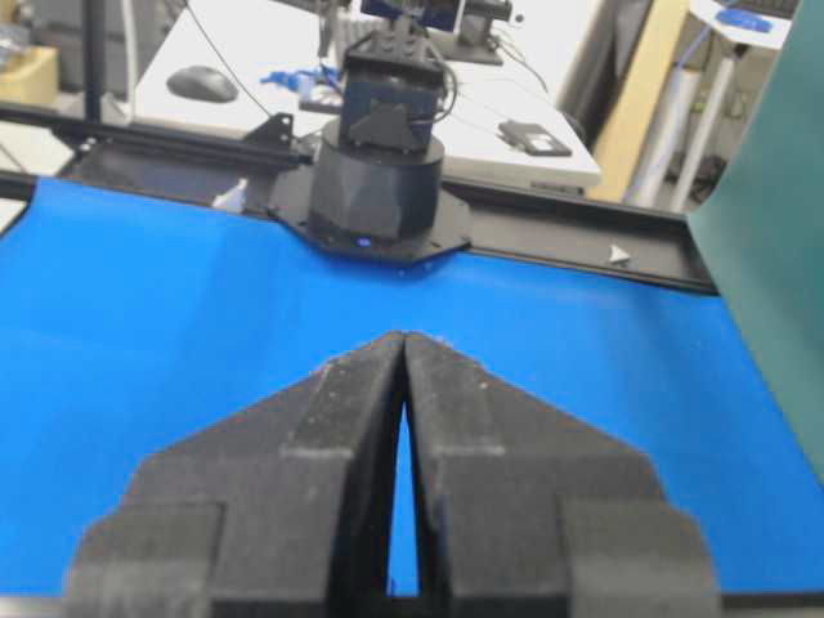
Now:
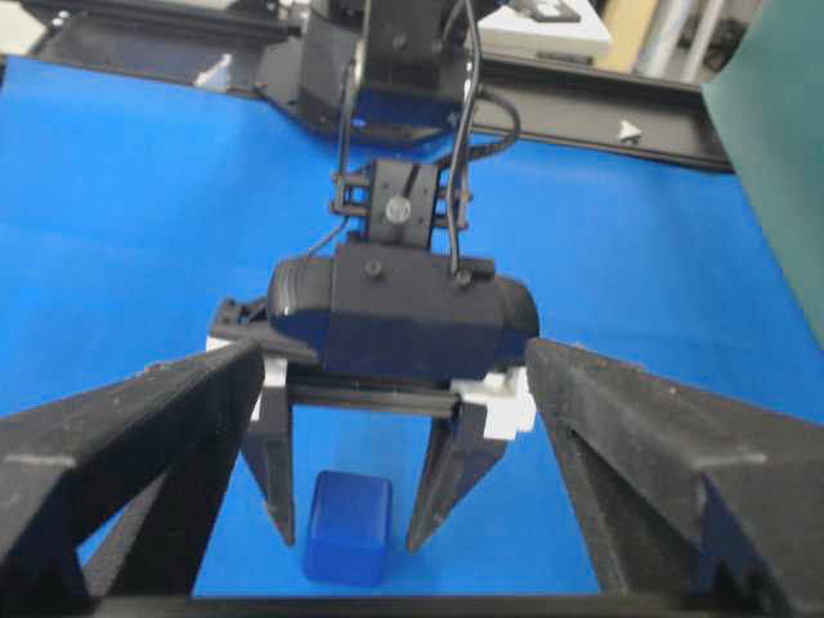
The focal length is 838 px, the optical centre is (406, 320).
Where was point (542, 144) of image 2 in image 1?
[536, 266]
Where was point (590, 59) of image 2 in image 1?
[581, 190]
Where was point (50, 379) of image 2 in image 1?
[66, 476]
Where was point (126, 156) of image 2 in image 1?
[145, 270]
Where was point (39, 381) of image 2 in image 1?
[55, 478]
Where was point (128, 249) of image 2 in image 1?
[144, 355]
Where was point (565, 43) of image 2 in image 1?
[557, 174]
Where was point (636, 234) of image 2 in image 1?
[627, 351]
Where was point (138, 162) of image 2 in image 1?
[156, 276]
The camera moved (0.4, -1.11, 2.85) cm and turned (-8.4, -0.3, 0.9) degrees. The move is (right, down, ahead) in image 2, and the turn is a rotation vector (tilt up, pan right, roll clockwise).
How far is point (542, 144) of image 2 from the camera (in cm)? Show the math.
Same point in image 1: (536, 266)
Lens distortion: small
With the camera's turn undone = (536, 266) rotated by (8.4, 0.3, -0.9) degrees = (541, 138)
Parallax in y = 138 - 144 = -6 px, too small to triangulate
Depth ≈ 77.0 cm
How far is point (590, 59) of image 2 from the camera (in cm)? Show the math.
Same point in image 1: (581, 190)
Lens distortion: small
With the camera's turn undone = (581, 190) rotated by (8.4, 0.3, -0.9) degrees = (589, 57)
Parallax in y = 57 - 59 = -2 px, too small to triangulate
Depth ≈ 107.7 cm
